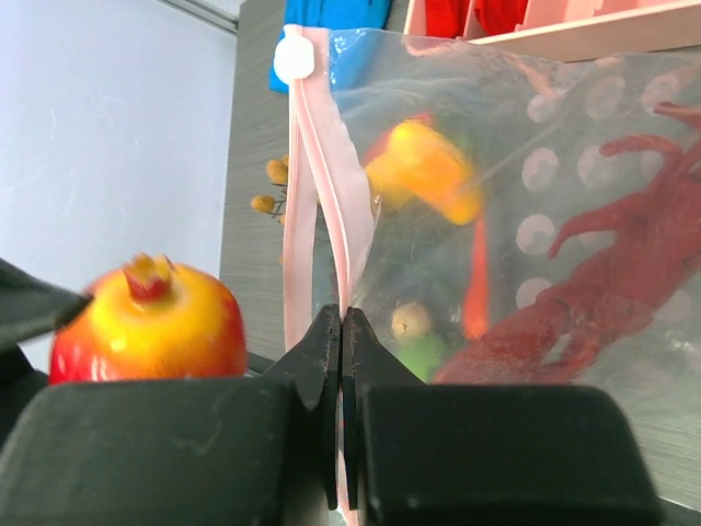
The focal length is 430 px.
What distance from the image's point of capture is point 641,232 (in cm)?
30.1

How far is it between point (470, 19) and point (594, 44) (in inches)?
4.40

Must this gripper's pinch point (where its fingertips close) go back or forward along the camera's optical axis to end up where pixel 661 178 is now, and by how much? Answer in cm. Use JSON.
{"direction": "forward", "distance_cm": 15.6}

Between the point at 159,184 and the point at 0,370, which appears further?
the point at 159,184

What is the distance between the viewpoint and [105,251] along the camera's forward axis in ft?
2.645

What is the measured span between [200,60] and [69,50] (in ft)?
0.801

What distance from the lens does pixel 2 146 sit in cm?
69.6

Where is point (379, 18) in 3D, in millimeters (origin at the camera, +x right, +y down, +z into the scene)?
(36, -320, 557)

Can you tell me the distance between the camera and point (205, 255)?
3.080ft

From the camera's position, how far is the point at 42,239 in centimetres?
73.9

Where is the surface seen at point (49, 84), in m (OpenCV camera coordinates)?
(-0.524, -0.308, 0.735)

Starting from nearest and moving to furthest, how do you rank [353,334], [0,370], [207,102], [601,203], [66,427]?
[66,427] < [353,334] < [0,370] < [601,203] < [207,102]

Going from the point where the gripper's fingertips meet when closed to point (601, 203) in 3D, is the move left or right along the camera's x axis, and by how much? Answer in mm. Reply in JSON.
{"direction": "right", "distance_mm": 180}

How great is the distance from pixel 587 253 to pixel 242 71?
2.563ft

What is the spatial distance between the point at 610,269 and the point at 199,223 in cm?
81.3

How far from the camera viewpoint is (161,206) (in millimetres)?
871

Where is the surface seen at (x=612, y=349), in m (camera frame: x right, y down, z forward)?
(0.194, 0.064, 0.316)

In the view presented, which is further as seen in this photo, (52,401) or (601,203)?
(601,203)

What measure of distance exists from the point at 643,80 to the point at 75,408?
0.419 meters

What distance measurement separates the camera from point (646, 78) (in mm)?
332

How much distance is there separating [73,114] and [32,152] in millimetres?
98

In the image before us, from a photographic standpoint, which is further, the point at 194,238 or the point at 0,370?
the point at 194,238

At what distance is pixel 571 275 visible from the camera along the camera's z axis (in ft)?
0.965

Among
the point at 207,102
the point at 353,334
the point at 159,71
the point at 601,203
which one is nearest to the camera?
the point at 353,334

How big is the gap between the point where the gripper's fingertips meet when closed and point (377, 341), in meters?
0.044

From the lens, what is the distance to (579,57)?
374mm

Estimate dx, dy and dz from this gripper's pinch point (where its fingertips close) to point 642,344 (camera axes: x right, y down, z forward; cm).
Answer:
(22.1, 4.4, 17.0)
